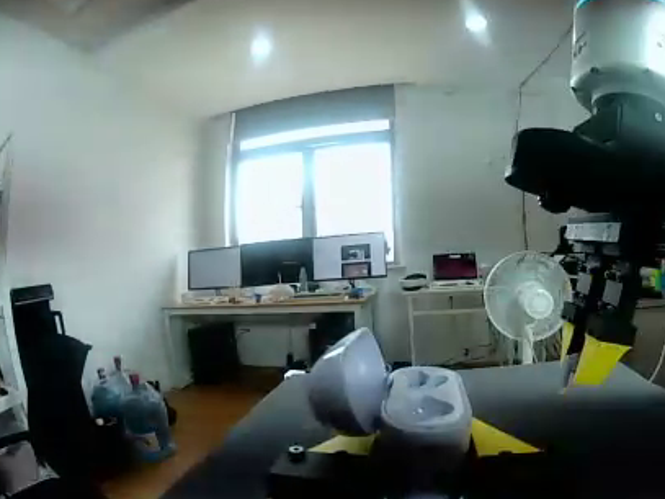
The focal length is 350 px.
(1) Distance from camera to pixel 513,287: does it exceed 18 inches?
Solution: Yes
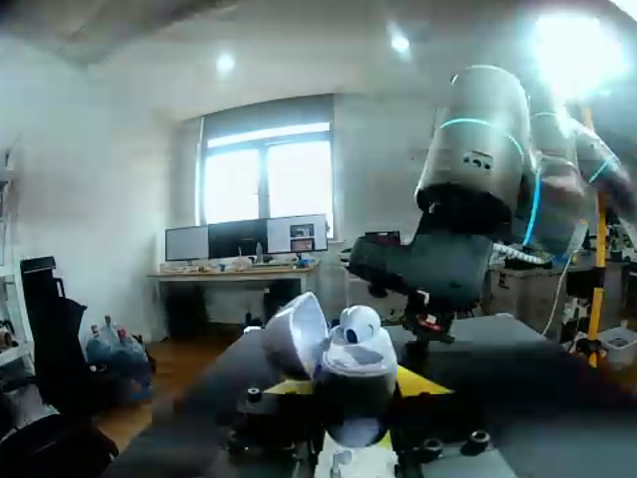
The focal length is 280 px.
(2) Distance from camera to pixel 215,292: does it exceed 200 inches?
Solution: No
